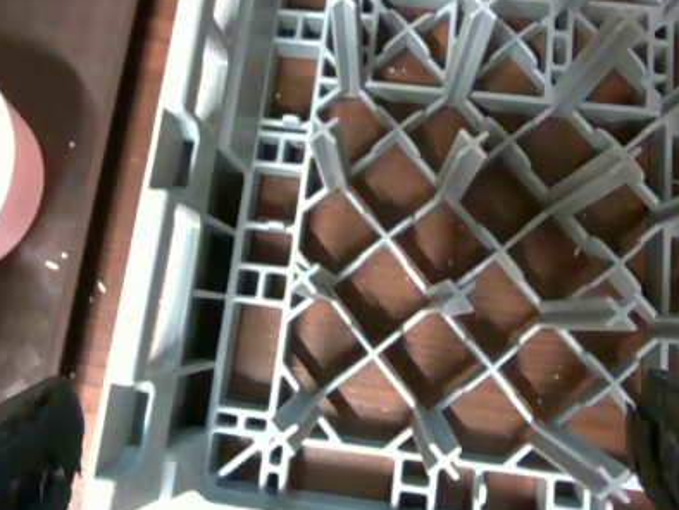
Q: What's the camera's distance to the dishwasher rack at pixel 233,257 (mm)? Return JSON.
A: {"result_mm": 271}
Q: How far should the hand move laterally to line up with the dishwasher rack at pixel 233,257 (mm)? Return JSON. Count right as positive.
A: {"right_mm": -56}
